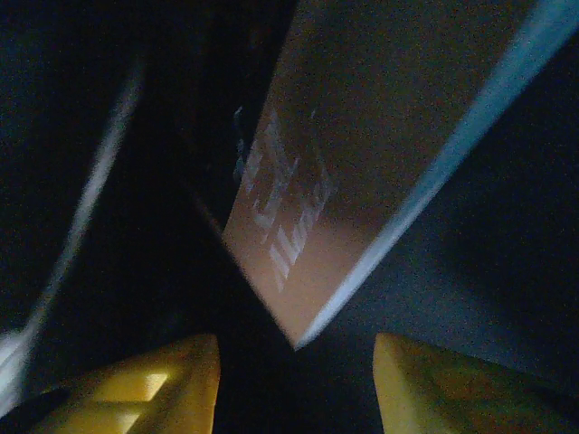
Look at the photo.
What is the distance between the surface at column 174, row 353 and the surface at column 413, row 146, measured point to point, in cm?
7 centimetres

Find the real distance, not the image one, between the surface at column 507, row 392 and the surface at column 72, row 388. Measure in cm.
8 centimetres

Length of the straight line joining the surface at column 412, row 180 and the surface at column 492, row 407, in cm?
5 centimetres

